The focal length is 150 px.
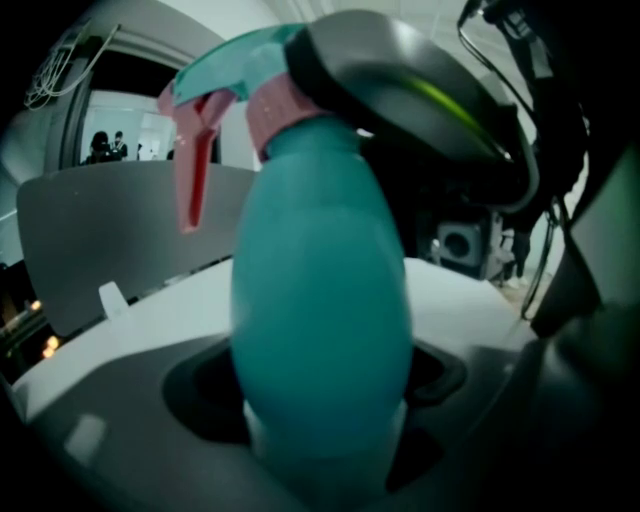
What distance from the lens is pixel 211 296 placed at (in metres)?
0.21

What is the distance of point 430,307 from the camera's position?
16.3 cm

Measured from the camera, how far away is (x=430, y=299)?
177 millimetres

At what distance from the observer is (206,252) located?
30.5 centimetres

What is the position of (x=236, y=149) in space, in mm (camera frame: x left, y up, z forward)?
(443, 562, 621)

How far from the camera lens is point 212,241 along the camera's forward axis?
31.7 cm

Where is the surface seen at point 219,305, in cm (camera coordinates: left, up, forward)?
(14.7, -6.9, 18.7)

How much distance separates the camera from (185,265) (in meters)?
0.26

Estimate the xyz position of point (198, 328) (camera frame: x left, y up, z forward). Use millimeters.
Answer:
(148, -86, 141)

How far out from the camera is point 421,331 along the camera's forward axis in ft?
0.43

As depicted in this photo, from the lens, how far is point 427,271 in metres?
0.25

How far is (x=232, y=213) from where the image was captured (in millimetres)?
363
